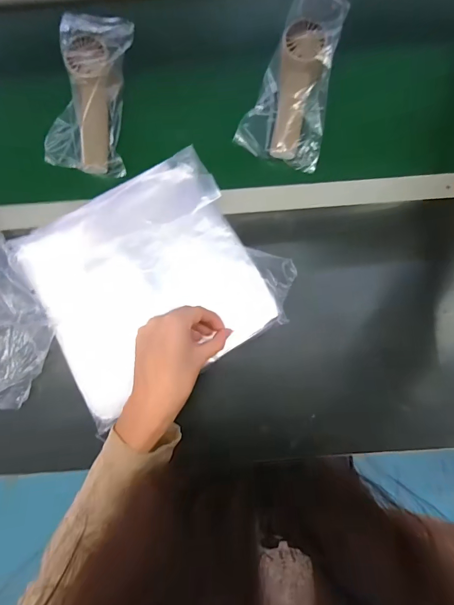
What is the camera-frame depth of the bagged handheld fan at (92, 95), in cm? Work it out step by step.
Edges: (96, 15), (83, 172)
Physical size across the view ≈ 20.1 cm
Apparent size = √((96 − 83)² + (172 − 15)²) = 158 px
Focal length ≈ 350 px
Depth = focal length × physical size / apparent size = 350 × 20.1 / 158 = 44.5 cm
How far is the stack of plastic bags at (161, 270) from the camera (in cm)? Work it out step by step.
Edges: (72, 375), (288, 259)
Physical size across the view ≈ 29.6 cm
Apparent size = √((288 − 72)² + (375 − 259)²) = 245 px
Depth = focal length × physical size / apparent size = 350 × 29.6 / 245 = 42.3 cm
